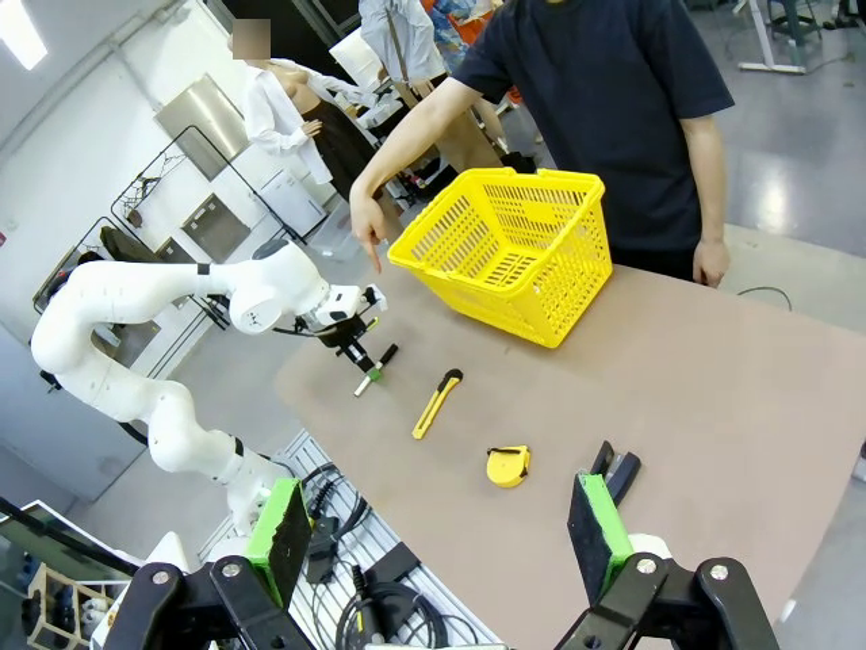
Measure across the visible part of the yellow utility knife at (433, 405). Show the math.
Physical size ~ 14.2 cm
Endpoints: (413, 436), (457, 370)
Size in pixels = sqrt((457 - 413)**2 + (436 - 370)**2) = 79 px
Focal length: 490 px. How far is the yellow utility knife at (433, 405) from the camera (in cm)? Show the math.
Depth = focal length * physical size / size in pixels = 490 * 14.2 / 79 = 88.1 cm
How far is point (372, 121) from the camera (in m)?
2.758
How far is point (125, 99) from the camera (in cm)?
331.4
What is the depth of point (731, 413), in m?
0.554
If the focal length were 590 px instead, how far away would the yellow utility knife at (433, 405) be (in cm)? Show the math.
Depth = focal length * physical size / size in pixels = 590 * 14.2 / 79 = 106.1 cm
